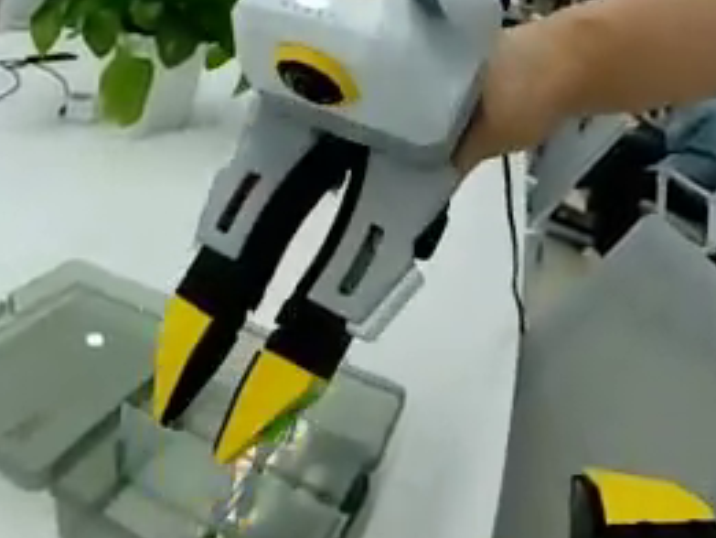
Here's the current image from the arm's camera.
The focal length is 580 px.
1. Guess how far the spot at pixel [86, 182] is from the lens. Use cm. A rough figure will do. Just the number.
53
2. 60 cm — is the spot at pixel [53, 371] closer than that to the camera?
Yes
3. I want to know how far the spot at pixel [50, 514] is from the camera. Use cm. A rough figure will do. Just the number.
22
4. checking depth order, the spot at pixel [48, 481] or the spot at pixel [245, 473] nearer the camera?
spot at pixel [48, 481]
